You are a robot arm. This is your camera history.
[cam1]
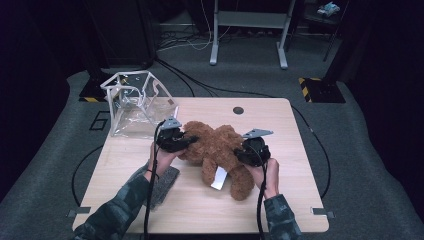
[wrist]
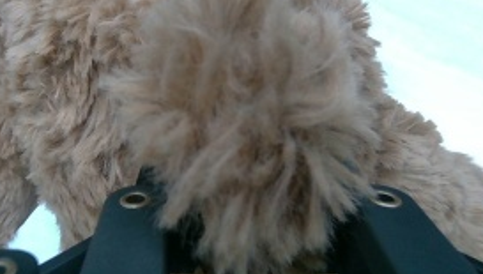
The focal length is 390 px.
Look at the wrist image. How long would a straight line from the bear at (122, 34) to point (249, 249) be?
About 6 cm
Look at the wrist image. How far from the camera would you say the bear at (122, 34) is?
About 9 cm
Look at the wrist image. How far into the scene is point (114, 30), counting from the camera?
About 9 cm
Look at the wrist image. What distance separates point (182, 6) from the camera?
About 8 cm
